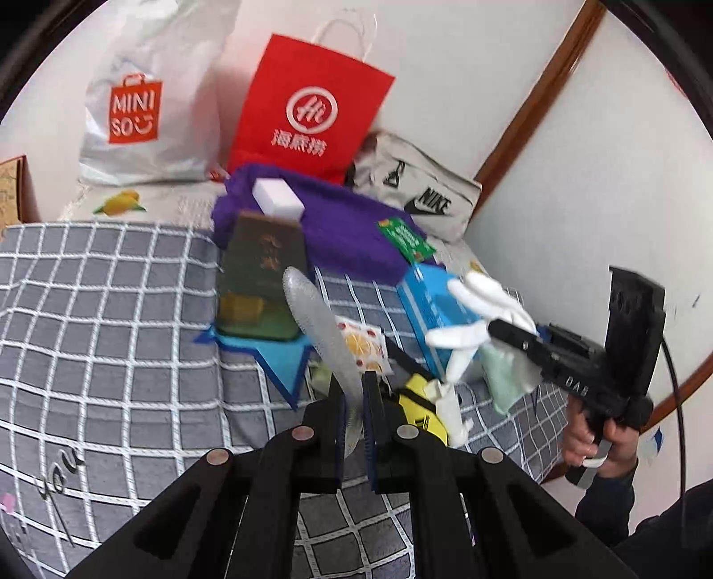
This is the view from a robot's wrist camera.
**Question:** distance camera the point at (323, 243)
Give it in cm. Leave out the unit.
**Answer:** 32.7

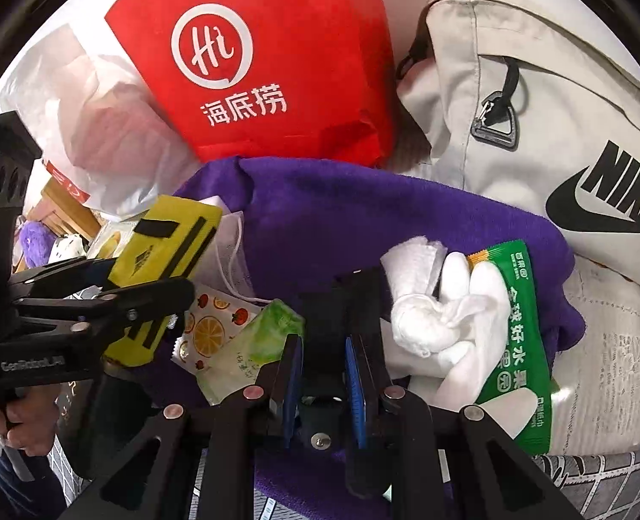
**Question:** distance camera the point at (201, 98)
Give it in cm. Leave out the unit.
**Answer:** 19.5

